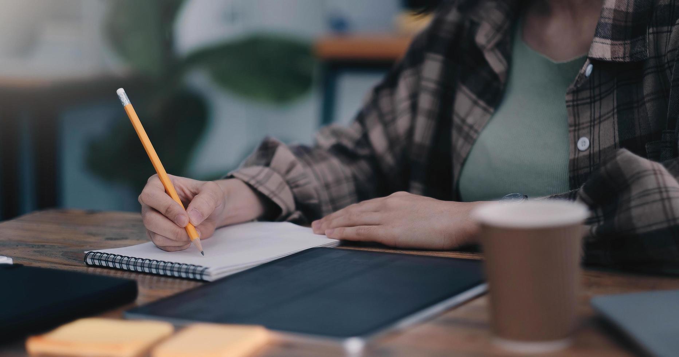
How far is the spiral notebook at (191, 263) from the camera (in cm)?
133.9
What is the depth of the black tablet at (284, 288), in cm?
119.3
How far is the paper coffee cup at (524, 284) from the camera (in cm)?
109.1
